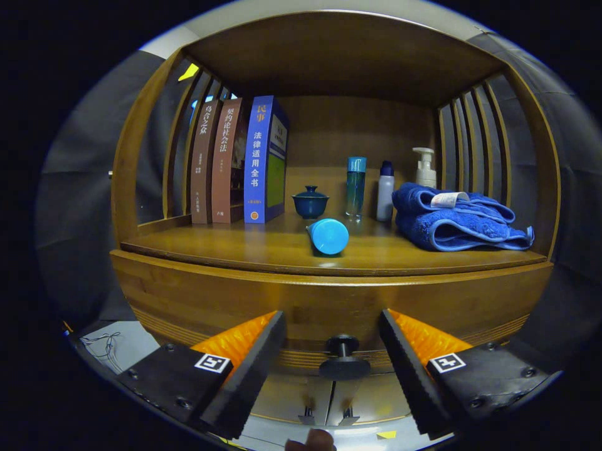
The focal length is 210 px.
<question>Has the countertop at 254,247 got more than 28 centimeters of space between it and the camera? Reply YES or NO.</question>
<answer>NO</answer>
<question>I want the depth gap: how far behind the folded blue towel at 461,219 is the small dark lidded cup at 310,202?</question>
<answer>The small dark lidded cup at 310,202 is 19.9 centimeters farther back.</answer>
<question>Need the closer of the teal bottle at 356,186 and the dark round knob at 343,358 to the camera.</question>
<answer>The dark round knob is the nearer one.</answer>
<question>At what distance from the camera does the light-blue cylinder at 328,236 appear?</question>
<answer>I'd estimate 17.2 centimeters.</answer>
